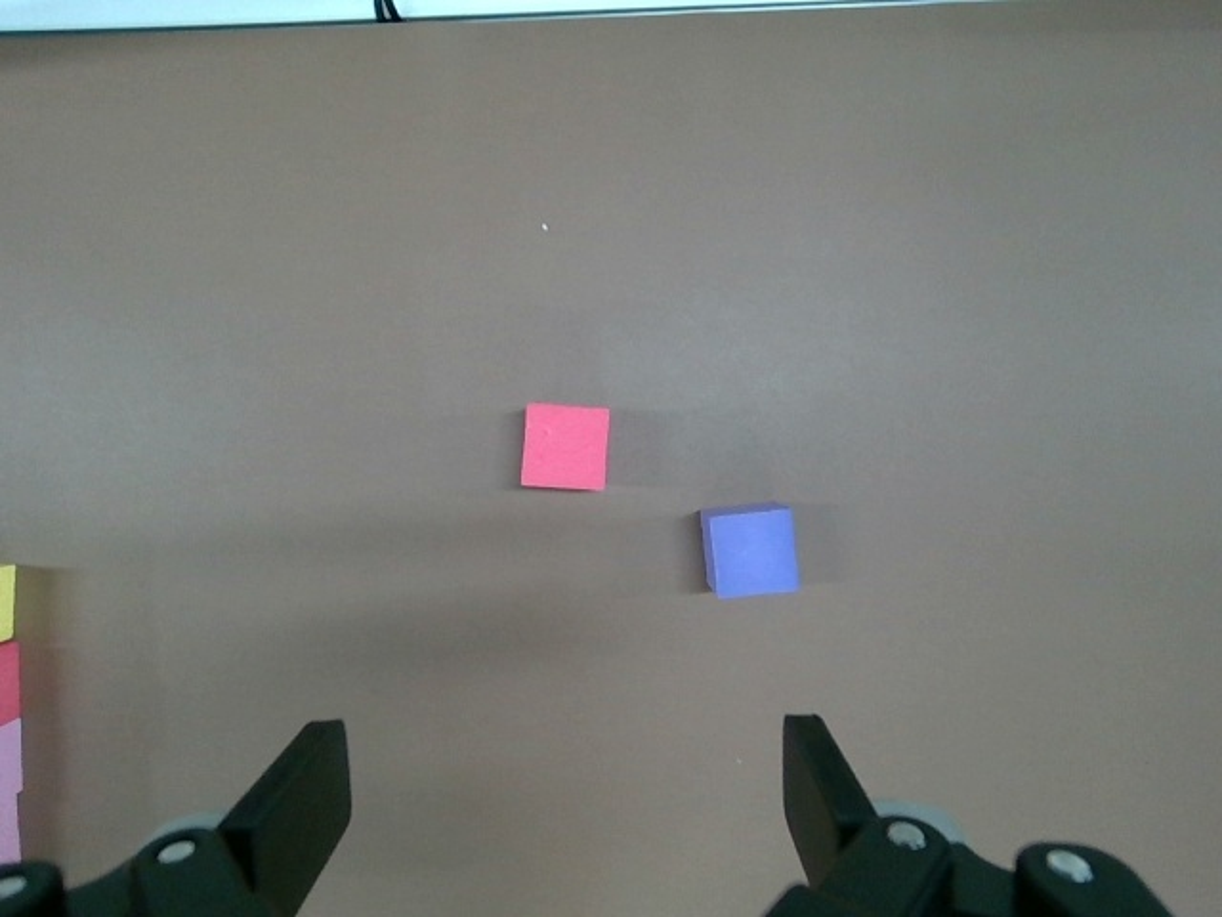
### So if the purple block at (749, 539) were to go to where the pink block at (566, 434) is, what's that move in the camera's left/right, up/down and forward/back?
1: right 13.1 cm, down 7.5 cm and back 0.3 cm
2: right 13.1 cm, up 7.5 cm and back 0.3 cm
3: left 13.1 cm, down 7.5 cm and back 0.3 cm
4: left 13.1 cm, up 7.5 cm and back 0.3 cm
4: left 13.1 cm, up 7.5 cm and back 0.3 cm

### Suppose the fingers open to 10 cm. Is the pink block at (566, 434) too wide to slip between them?
1: Yes
2: No
2: No

### Suppose the fingers open to 4 cm. Is the purple block at (749, 539) narrow enough to slip between them?
1: Yes
2: No
2: No

